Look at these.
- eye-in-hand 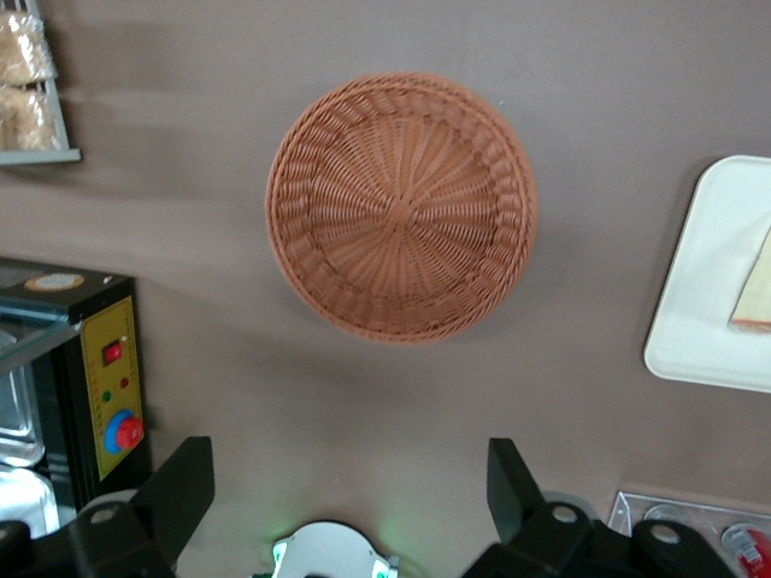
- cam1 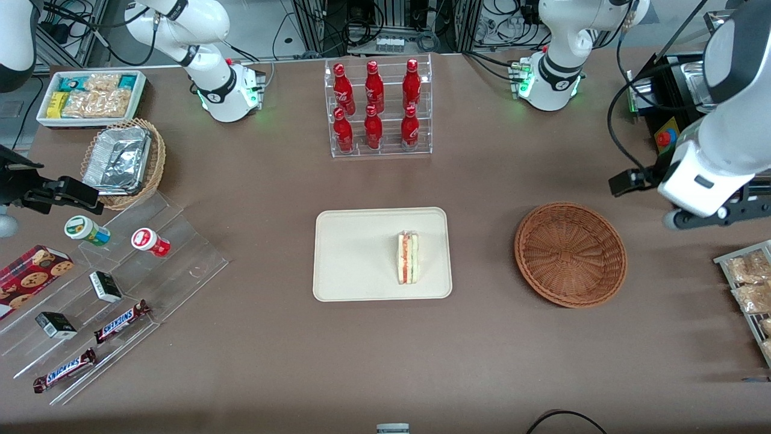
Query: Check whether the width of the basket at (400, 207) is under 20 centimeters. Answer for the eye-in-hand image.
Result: No
